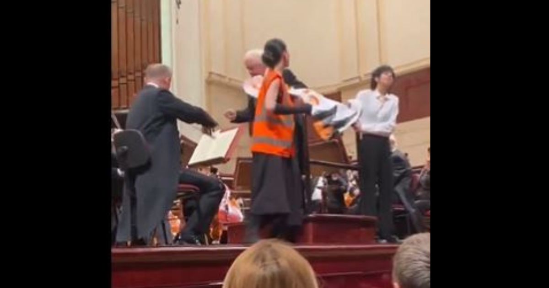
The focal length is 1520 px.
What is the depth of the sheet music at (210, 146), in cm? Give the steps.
Opposite edges: (188, 165), (239, 127)
Actual size ≈ 31.2 cm
Size in the image = √((239 - 188)² + (165 - 127)²) = 64 px
Depth = focal length · actual size / size in the image = 1520 · 31.2 / 64 = 741.0 cm
